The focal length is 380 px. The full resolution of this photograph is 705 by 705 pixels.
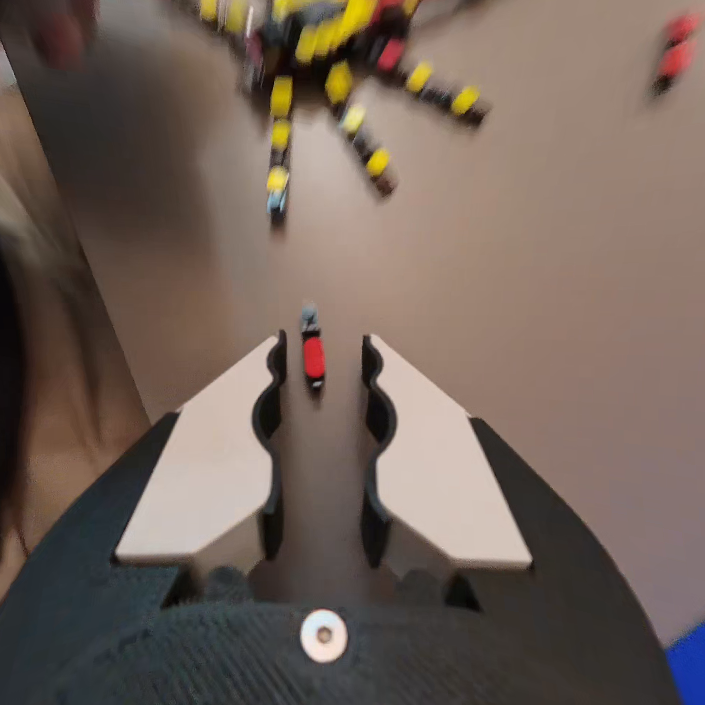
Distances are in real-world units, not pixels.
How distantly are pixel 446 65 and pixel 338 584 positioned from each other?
240 millimetres

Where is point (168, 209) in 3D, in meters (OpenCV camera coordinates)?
(-0.083, -0.064, 0.170)

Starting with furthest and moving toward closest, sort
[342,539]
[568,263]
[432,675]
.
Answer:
[568,263] → [342,539] → [432,675]

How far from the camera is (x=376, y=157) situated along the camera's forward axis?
17.6 centimetres

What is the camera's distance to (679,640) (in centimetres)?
15.5

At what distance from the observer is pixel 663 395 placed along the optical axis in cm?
17.3

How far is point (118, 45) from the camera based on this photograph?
0.18m

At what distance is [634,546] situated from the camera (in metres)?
0.16

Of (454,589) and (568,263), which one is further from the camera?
(568,263)

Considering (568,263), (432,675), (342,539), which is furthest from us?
(568,263)

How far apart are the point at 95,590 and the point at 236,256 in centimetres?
14.0

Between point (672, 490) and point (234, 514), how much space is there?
18.4 centimetres

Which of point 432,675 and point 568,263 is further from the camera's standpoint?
point 568,263

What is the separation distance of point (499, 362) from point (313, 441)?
8.6 centimetres

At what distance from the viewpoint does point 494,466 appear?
0.08 metres

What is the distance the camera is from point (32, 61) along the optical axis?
0.18 metres

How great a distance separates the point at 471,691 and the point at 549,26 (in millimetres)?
270

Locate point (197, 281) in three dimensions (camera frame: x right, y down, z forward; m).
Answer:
(-0.069, -0.031, 0.165)

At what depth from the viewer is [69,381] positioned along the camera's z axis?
0.686ft

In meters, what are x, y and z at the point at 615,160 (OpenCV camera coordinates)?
(0.122, -0.089, 0.194)

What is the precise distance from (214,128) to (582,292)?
184mm

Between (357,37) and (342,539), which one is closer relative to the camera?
(342,539)

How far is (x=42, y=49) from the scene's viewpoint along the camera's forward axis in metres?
0.12
